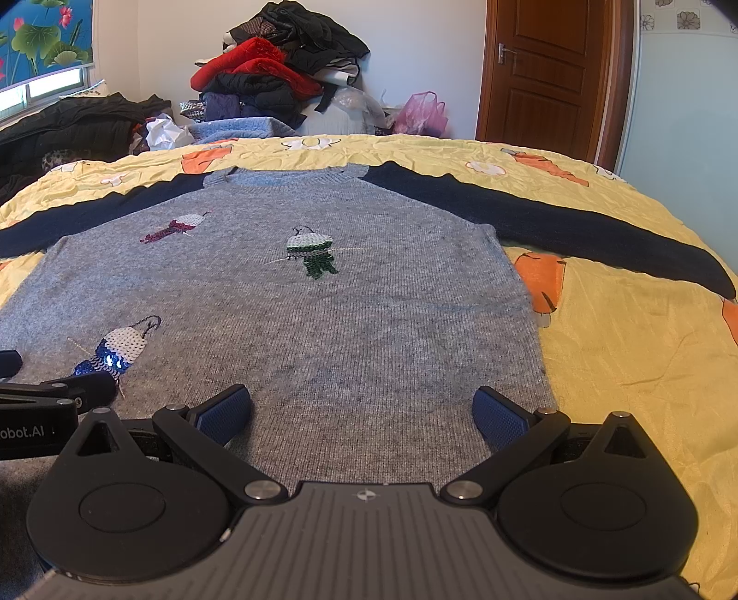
Operator: Between the spot at pixel <423, 407> and the spot at pixel <181, 55>, which is nearer the lens?
Robot: The spot at pixel <423, 407>
Operator: Which is at a greater distance from the camera, the spot at pixel <612, 104> or the spot at pixel <247, 25>?
Robot: The spot at pixel <247, 25>
Operator: Give me the depth of the spot at pixel <635, 348>. No need to be exact.
Robot: 7 inches
Operator: In this image, is the spot at pixel <475, 550> over 3 inches away from the camera? Answer yes or no.
Robot: No
Operator: What's the range from the camera to the spot at pixel <275, 98>? No need to be exact.
Robot: 55 inches
Operator: How far is the spot at pixel <247, 25> located from the spot at pixel <635, 348>? No need to be exact.
Robot: 85 inches
